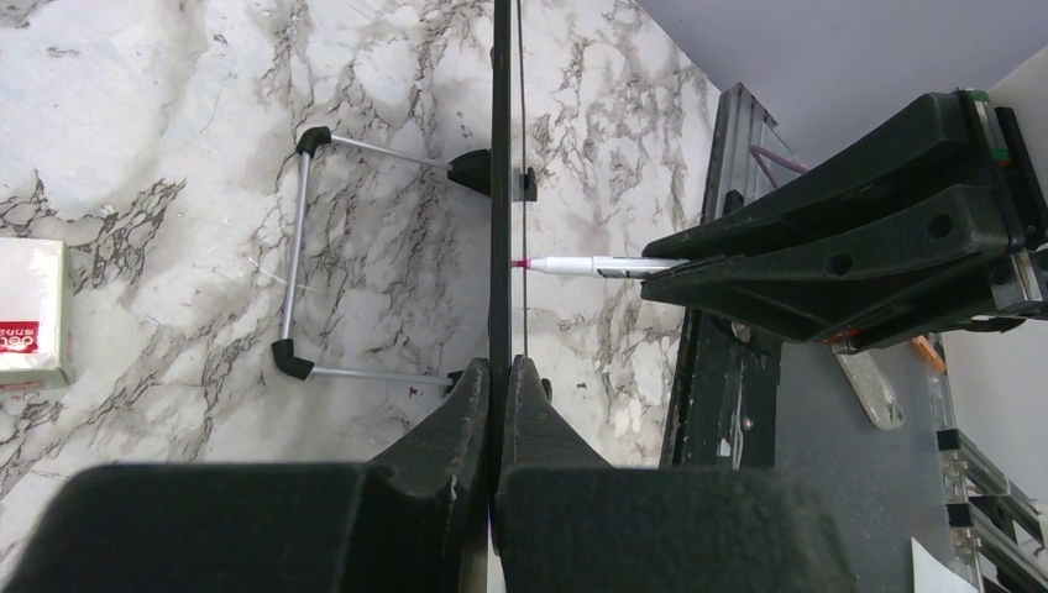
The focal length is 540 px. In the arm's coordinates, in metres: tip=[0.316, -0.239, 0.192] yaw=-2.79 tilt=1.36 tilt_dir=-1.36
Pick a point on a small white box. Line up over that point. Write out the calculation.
Small white box: at (37, 271)
Spot straight below the gripper: (326, 461)
Offset right in the picture ~ -0.132 m
Offset up in the picture ~ 0.056 m
Picture right, in the arm's axes = (cos(yaw), sin(yaw)) = (cos(-2.79), sin(-2.79)) = (-0.939, -0.344)
Picture up, in the arm's axes = (-sin(yaw), cos(yaw)) = (0.344, -0.939)
Move = offset right * picture right + offset up * picture up = -0.132 * (-0.939, -0.344) + 0.056 * (0.344, -0.939) = (0.143, -0.007) m
New position = tip + move = (0.316, -0.239) + (0.143, -0.007) = (0.459, -0.246) m
Length of the move = sqrt(0.143**2 + (-0.007)**2) = 0.143 m
Lined up to begin with (within 0.02 m)? 0.143 >= 0.02, so no
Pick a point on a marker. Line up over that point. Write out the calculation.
Marker: at (595, 266)
Spot straight below the gripper: (326, 461)
Offset right in the picture ~ 0.067 m
Offset up in the picture ~ 0.070 m
Picture right, in the arm's axes = (cos(yaw), sin(yaw)) = (cos(-2.79), sin(-2.79)) = (-0.939, -0.344)
Picture up, in the arm's axes = (-sin(yaw), cos(yaw)) = (0.344, -0.939)
Move = offset right * picture right + offset up * picture up = 0.067 * (-0.939, -0.344) + 0.070 * (0.344, -0.939) = (-0.039, -0.089) m
New position = tip + move = (0.316, -0.239) + (-0.039, -0.089) = (0.277, -0.328) m
Length of the move = sqrt((-0.039)**2 + (-0.089)**2) = 0.097 m
Lined up to begin with (within 0.02 m)? 0.097 >= 0.02, so no
